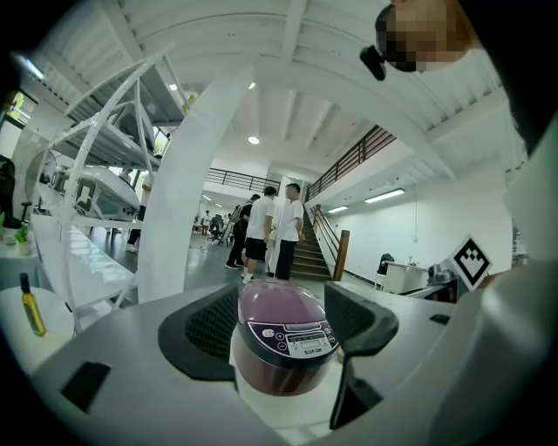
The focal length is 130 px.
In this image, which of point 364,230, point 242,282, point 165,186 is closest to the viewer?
point 165,186

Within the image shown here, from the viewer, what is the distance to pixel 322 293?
84.71 inches

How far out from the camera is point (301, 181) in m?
7.28

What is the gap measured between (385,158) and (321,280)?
2.83 meters

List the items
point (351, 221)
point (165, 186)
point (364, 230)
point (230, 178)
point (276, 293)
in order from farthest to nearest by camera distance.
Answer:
point (230, 178) → point (351, 221) → point (364, 230) → point (165, 186) → point (276, 293)

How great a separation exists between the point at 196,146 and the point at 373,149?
3.32 metres

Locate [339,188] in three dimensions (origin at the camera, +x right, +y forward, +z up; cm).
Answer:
(162.7, 350.5, 91.6)

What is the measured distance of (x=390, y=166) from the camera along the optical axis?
182.0cm

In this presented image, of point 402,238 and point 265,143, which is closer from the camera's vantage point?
point 402,238

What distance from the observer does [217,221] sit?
507.3 cm

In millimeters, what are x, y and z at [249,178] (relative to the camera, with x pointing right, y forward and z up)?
(-1727, 6674, 2269)

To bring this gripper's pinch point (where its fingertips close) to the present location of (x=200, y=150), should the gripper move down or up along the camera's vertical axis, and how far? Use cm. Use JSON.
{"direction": "up", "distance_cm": 51.0}

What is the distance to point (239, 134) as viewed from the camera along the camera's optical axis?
6.49m

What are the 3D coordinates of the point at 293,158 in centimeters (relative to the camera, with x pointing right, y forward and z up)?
(62.5, 701.9, 351.1)

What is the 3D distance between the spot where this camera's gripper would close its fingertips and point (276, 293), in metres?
0.27

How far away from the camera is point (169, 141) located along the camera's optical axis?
62.7 cm

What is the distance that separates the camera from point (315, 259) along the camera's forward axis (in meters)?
3.34

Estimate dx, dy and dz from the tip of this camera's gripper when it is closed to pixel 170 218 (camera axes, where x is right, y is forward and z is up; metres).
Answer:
(-0.641, 0.501, 0.068)

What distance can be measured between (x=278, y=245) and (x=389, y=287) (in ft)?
8.04

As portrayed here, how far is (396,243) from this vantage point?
2536 millimetres

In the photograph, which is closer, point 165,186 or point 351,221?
point 165,186

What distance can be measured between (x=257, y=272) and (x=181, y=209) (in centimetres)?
225.2

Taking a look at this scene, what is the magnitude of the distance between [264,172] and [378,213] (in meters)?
5.83

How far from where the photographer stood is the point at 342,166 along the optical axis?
12.732 ft

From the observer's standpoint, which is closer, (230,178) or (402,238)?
(402,238)

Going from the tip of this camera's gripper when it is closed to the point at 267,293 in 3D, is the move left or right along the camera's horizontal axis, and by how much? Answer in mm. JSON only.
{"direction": "left", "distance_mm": 48}

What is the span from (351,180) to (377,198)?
0.79 meters
